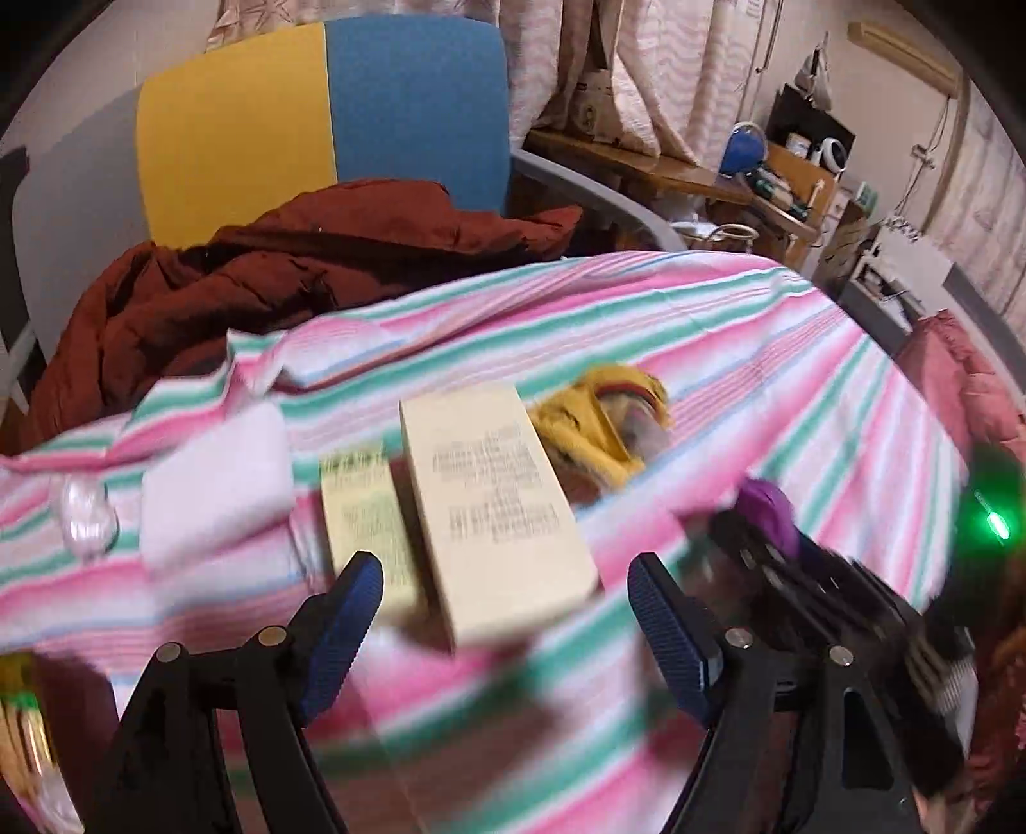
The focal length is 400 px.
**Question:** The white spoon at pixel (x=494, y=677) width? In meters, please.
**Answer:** I don't see any white spoon in this image.

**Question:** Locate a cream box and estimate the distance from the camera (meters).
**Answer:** (x=490, y=513), 0.130 m

